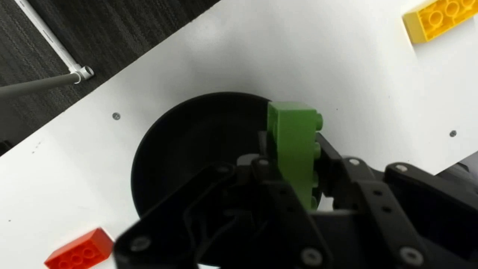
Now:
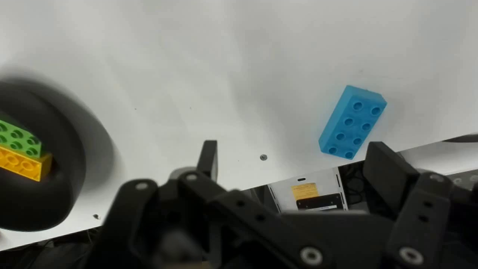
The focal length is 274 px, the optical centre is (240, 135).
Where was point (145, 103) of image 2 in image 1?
[347, 101]
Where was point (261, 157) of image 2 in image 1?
[451, 134]
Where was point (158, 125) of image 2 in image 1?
[357, 121]
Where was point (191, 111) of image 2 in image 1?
[389, 100]
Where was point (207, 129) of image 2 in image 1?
[403, 115]
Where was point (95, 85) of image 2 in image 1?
[302, 93]
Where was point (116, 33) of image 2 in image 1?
[330, 39]
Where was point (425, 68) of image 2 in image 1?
out of view
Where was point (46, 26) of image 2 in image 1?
[267, 45]
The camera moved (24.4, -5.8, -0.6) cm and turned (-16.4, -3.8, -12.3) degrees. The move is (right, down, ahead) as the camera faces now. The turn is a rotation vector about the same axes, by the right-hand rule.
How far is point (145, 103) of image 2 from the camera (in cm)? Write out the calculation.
Same point in image 1: (347, 101)
Lens distortion: small
With the camera's turn undone = (347, 101) rotated by (16.4, 3.8, 12.3) degrees = (391, 43)
Parallax in x = 391 - 145 = 246 px
Pixels from centre = 391 - 240 = 151 px
Depth = (focal length * move right - pixels from centre * move ahead) / parallax = (274 * 24.4 - 151 * (-0.6)) / 246 = (6685.6 - (-90.6)) / 246 = 6776.2 / 246 = 27.5 cm
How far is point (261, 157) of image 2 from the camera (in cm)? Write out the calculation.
Same point in image 1: (451, 134)
Lens distortion: small
With the camera's turn undone = (451, 134) rotated by (16.4, 3.8, 12.3) degrees = (490, 103)
Parallax in x = 490 - 261 = 229 px
Pixels from centre = 490 - 240 = 250 px
Depth = (focal length * move right - pixels from centre * move ahead) / parallax = (274 * 24.4 - 250 * (-0.6)) / 229 = (6685.6 - (-150)) / 229 = 6835.6 / 229 = 29.8 cm
